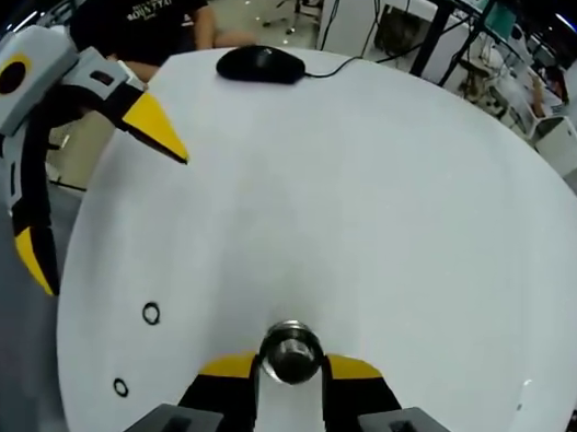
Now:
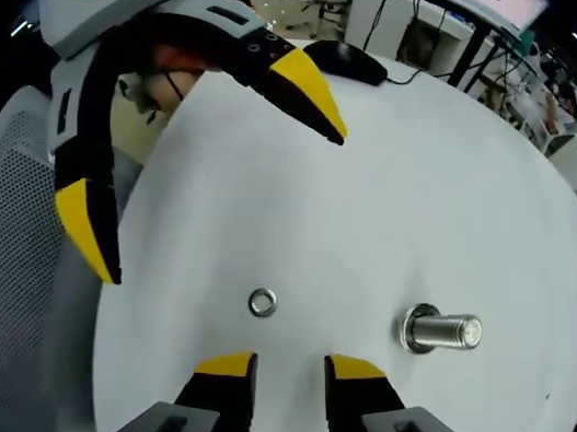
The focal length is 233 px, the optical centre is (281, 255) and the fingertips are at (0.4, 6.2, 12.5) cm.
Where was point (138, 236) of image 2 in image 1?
[83, 258]
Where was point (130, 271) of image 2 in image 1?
[80, 287]
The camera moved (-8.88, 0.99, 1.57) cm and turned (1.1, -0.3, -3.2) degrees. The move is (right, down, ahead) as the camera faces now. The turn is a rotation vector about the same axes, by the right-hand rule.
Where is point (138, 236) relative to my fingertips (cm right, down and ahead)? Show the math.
Same point in image 1: (83, 258)
Lens distortion: too large to triangulate
Estimated depth ≈ 16.3 cm
Right of the camera ≈ -11.6 cm
Down from the camera ≈ -1.5 cm
From the fingertips = (right, down, depth) - fingertips = (-11.6, -1.5, 16.3) - (0.4, 6.2, 12.5) = (-12.0, -7.7, 3.8) cm
Between the fingers? no
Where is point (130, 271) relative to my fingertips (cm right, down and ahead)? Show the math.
Same point in image 1: (80, 287)
Lens distortion: too large to triangulate
Estimated depth ≈ 15.6 cm
Right of the camera ≈ -11.9 cm
Down from the camera ≈ 1.3 cm
From the fingertips = (right, down, depth) - fingertips = (-11.9, 1.3, 15.6) - (0.4, 6.2, 12.5) = (-12.3, -4.9, 3.1) cm
Between the fingers? no
